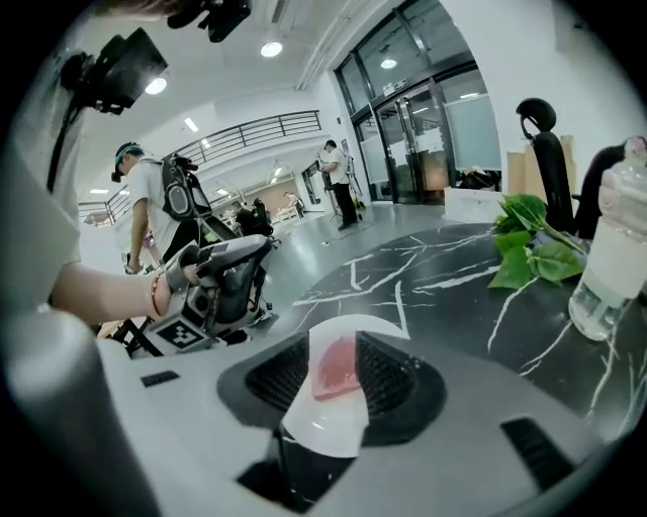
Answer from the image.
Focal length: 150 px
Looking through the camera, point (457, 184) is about 6.2 feet away.
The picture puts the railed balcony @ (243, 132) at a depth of 11.4 feet.
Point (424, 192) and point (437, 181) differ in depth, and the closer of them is point (437, 181).
